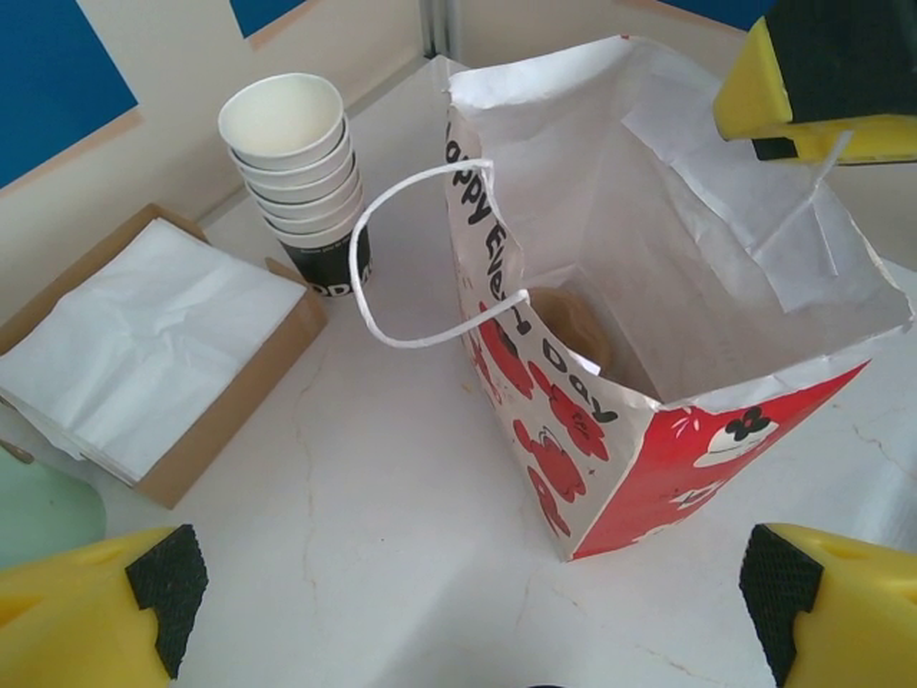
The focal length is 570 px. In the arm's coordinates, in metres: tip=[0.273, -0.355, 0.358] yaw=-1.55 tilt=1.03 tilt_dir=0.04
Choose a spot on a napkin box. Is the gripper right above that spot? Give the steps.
Napkin box: pixel (169, 479)
Going straight down, the gripper lands at: (487, 672)
Error right in the picture ≈ -0.237 m
Error up in the picture ≈ 0.126 m
Picture right, in the arm's axes = (cos(yaw), sin(yaw)) = (cos(-1.55), sin(-1.55)) = (0.021, -1.000)
Picture up, in the arm's axes = (-sin(yaw), cos(yaw)) = (1.000, 0.021)
Move = error right · picture right + error up · picture up = -0.237 · (0.021, -1.000) + 0.126 · (1.000, 0.021) = (0.121, 0.240) m
New position = tip + move = (0.273, -0.355) + (0.121, 0.240) = (0.394, -0.115) m
Length of the move = √(0.121² + 0.240²) = 0.269 m
Lined up (within 0.02 m)? 0.269 ≥ 0.02, so no
